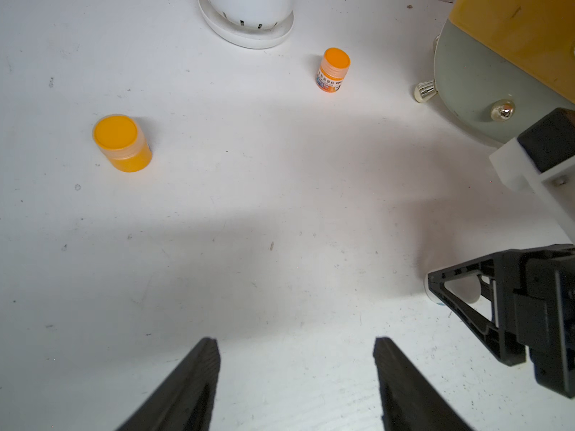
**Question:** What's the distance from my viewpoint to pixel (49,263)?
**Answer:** About 18.9 centimetres.

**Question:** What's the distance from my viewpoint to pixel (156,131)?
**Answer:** About 24.1 centimetres.

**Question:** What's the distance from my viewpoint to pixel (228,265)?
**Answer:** About 21.2 centimetres.

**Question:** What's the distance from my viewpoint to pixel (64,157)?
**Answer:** About 21.6 centimetres.

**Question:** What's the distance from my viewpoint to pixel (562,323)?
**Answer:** About 12.2 centimetres.

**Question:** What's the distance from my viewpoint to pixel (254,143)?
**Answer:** About 25.8 centimetres.

